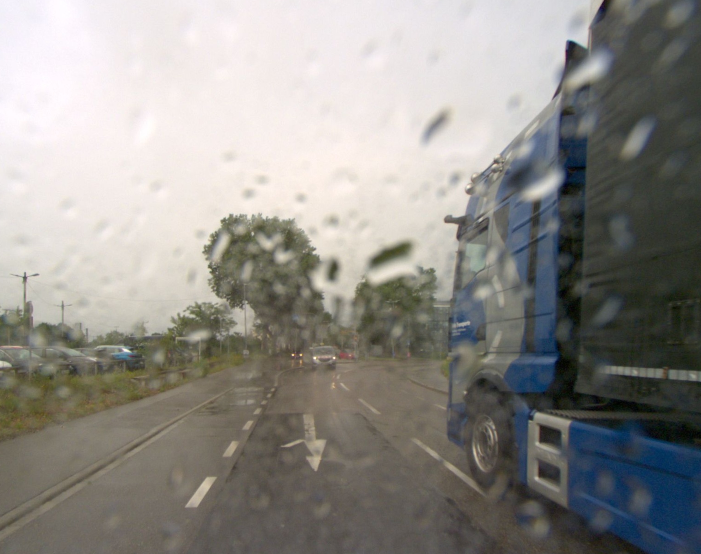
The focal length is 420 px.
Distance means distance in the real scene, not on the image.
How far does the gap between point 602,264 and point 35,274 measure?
4477 centimetres

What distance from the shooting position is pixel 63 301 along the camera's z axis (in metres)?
52.2

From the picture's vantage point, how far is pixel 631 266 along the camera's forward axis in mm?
3157

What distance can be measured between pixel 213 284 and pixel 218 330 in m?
29.9

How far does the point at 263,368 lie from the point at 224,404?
1738 cm

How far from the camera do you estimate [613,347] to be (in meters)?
2.91

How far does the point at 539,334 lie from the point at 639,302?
2.46ft

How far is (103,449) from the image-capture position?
6043mm

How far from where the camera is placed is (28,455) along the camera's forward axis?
214 inches

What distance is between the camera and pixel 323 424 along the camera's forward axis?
311 inches

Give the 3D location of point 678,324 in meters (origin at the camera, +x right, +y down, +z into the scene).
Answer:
(1.67, 0.28, 2.44)

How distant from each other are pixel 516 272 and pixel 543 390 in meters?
1.20

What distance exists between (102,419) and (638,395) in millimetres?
9677

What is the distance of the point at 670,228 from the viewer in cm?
257

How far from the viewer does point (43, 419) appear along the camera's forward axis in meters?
7.70

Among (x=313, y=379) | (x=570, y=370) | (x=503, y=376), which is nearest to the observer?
(x=570, y=370)

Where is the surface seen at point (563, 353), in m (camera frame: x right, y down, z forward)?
(1.60, 0.61, 3.45)

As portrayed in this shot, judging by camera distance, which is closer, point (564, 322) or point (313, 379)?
point (564, 322)

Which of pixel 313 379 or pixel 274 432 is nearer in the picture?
pixel 274 432

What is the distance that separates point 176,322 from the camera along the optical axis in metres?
40.3

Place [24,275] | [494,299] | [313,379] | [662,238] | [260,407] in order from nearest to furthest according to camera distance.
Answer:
[662,238] → [494,299] → [260,407] → [313,379] → [24,275]

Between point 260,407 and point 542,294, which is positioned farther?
point 260,407

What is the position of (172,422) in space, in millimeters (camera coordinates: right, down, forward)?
(-4103, 3290, 8737)
